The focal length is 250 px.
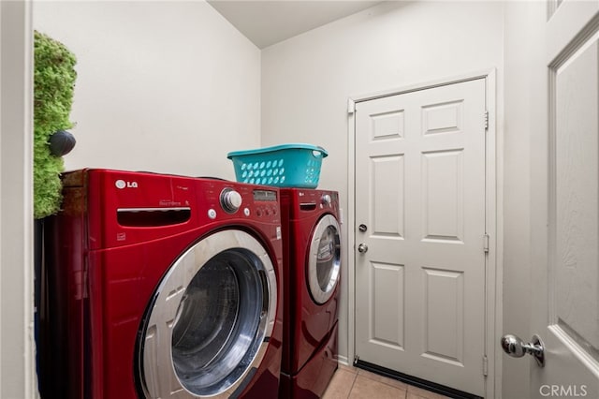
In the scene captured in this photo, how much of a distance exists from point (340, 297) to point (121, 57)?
1.96m

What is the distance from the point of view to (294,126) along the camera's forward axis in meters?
2.08

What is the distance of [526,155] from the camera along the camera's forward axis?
105 centimetres

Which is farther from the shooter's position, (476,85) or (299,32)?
(299,32)

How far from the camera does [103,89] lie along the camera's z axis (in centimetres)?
117

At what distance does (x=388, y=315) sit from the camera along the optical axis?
1.73 metres

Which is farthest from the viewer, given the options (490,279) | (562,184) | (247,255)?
(490,279)

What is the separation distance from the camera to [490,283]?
1.46 m

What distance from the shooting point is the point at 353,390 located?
1596 mm

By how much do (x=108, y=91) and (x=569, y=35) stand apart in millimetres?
1627

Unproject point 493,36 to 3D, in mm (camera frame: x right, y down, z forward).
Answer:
(1137, -956, 1463)

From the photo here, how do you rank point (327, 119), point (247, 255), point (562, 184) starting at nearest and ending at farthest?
point (562, 184) → point (247, 255) → point (327, 119)

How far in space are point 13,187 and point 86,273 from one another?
0.30 m

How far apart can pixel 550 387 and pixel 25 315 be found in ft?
3.31

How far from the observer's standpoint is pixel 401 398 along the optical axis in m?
1.52

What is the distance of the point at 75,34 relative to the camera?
107 cm

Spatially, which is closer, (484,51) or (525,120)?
(525,120)

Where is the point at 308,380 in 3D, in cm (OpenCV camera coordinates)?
(5, 97, 134)

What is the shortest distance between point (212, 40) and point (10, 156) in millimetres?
1810

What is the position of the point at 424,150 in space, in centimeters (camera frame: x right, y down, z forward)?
(81, -32, 162)

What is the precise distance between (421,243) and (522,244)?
1.94 feet

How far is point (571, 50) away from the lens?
1.74ft

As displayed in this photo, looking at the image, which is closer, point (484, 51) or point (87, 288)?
point (87, 288)
